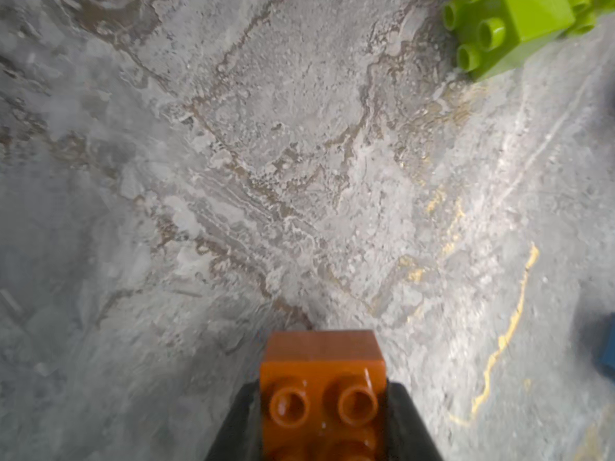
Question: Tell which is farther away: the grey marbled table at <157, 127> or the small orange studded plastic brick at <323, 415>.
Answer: The grey marbled table, by depth.

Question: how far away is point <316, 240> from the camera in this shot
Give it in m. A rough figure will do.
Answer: Depth: 0.13 meters.

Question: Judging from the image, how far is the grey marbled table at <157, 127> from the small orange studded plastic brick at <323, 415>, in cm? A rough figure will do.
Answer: Around 11 centimeters.

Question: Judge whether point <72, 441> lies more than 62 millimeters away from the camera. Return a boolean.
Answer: true

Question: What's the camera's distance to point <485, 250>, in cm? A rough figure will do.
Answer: Estimated at 13 centimeters.

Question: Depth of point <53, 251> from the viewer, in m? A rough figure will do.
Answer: It's 0.13 meters away.

